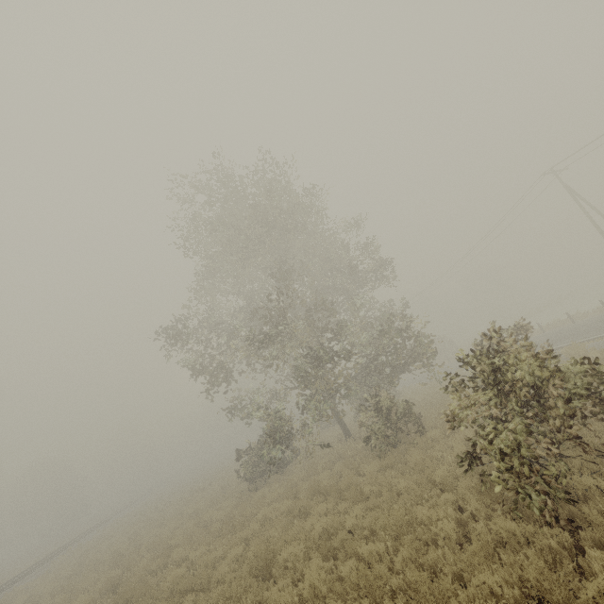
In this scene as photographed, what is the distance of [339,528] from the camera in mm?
8367

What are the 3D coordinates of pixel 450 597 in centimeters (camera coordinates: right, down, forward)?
(229, 455, 464)

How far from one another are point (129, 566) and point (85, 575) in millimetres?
3638

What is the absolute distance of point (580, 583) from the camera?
4.21 meters

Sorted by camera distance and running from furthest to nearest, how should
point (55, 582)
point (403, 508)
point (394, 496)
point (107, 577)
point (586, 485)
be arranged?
point (55, 582) > point (107, 577) > point (394, 496) > point (403, 508) > point (586, 485)

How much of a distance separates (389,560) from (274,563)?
11.7 feet

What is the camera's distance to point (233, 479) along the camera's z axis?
2388 cm

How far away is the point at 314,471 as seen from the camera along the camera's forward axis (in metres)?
15.2

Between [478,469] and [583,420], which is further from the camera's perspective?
[478,469]

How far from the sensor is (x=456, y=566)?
17.2ft

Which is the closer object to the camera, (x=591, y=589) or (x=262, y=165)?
(x=591, y=589)

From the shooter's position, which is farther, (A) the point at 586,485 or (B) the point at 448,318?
(B) the point at 448,318

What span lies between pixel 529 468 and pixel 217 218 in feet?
56.6

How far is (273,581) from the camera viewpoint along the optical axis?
295 inches

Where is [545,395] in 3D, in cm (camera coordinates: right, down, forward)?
(466, 180, 579)

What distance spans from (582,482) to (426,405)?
1352 cm

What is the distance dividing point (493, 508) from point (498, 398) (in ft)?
8.12

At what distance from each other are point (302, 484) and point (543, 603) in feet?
37.3

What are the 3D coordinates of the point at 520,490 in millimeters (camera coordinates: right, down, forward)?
(3532, 3044, 4883)

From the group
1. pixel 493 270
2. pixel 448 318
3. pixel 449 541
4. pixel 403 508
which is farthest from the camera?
pixel 448 318

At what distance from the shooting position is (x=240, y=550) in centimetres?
946

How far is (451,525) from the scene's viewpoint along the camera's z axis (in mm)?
5848

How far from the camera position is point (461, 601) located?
438 centimetres
